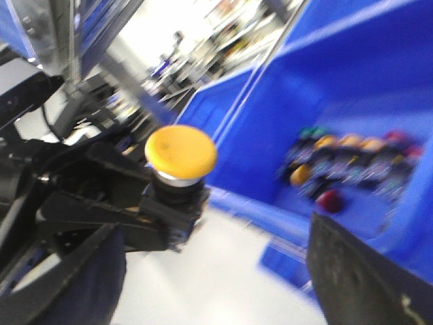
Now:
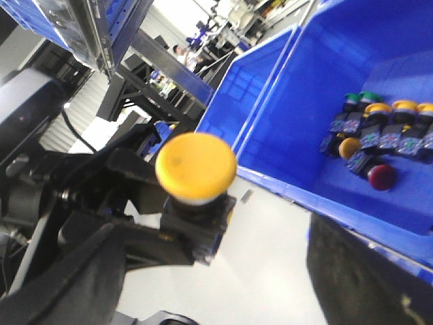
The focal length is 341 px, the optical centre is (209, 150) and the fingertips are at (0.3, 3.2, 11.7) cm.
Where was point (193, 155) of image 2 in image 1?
[179, 141]
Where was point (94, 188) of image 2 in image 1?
[70, 177]
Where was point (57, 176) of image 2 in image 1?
[38, 160]
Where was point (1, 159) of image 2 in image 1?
out of view
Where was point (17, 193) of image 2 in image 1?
out of view
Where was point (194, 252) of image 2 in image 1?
[168, 237]
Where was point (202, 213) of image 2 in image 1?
[181, 198]
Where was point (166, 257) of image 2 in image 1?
[141, 243]
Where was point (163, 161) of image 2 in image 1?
[153, 145]
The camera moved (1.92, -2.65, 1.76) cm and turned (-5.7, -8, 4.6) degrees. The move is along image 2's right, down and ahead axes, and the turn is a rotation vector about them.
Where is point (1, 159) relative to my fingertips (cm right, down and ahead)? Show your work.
In image 1: out of view, so can't triangulate
Depth by eye ≈ 21.7 cm
Right of the camera = (x - centre x) · depth / focal length = (1 - 209) · 21.7 / 341 = -13.2 cm
Down from the camera = (y - centre y) · depth / focal length = (159 - 150) · 21.7 / 341 = 0.6 cm
From the fingertips = (right, down, depth) - fingertips = (-13.2, 0.6, 21.7) - (0.3, 3.2, 11.7) = (-13.5, -2.6, 10.0) cm
Between the fingers? no
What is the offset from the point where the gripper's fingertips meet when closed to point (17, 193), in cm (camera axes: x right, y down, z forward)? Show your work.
In image 1: out of view, so can't triangulate
Depth by eye ≈ 22.7 cm
Right of the camera ≈ -12.6 cm
Down from the camera ≈ 2.8 cm
From the fingertips = (right, down, depth) - fingertips = (-12.6, 2.8, 22.7) - (0.3, 3.2, 11.7) = (-12.9, -0.4, 11.0) cm
Between the fingers? no
